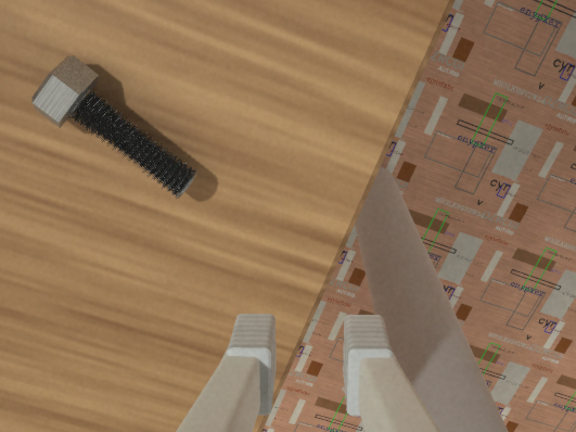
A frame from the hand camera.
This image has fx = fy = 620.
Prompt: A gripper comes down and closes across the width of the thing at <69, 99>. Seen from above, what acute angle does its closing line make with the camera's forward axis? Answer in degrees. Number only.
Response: 41

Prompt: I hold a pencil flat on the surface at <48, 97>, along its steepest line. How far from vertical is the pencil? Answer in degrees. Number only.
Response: 90

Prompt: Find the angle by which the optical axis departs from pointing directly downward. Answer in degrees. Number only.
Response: 23

